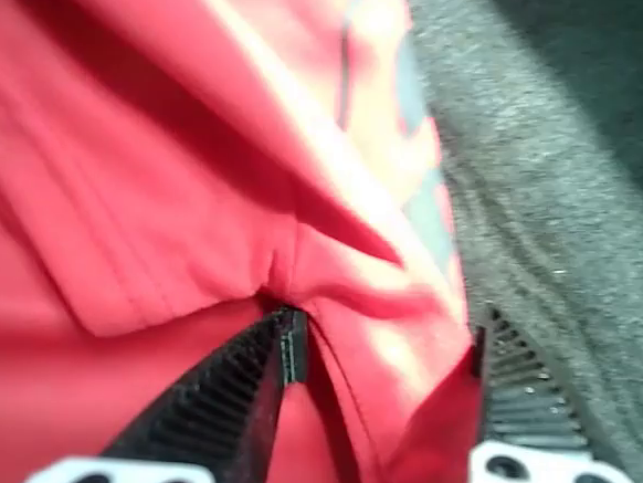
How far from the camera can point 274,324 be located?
0.124 m

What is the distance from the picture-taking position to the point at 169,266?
0.135 metres

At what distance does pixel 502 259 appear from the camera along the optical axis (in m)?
0.146

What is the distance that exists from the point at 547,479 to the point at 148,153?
11.8 centimetres

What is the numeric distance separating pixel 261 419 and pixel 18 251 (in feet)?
0.292

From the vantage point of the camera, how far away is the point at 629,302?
14.4 cm

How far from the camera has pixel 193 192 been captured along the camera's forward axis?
0.451ft

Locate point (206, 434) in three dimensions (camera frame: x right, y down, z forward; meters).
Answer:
(-0.020, 0.033, 0.088)

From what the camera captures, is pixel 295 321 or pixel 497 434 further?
pixel 295 321

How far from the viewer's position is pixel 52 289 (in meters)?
0.139

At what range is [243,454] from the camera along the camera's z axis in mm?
86

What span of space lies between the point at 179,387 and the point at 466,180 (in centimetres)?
9.8

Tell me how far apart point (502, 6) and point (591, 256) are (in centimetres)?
8.1

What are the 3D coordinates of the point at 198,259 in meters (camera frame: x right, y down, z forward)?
(-0.033, 0.005, 0.135)

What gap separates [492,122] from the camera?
0.487 feet

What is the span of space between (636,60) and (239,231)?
13.0 centimetres

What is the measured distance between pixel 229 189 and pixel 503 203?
0.079 meters

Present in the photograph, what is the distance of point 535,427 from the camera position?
8.6cm

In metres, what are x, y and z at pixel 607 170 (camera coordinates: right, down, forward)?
(0.084, -0.021, 0.147)

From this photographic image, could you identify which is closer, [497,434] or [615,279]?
[497,434]

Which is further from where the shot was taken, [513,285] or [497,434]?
[513,285]
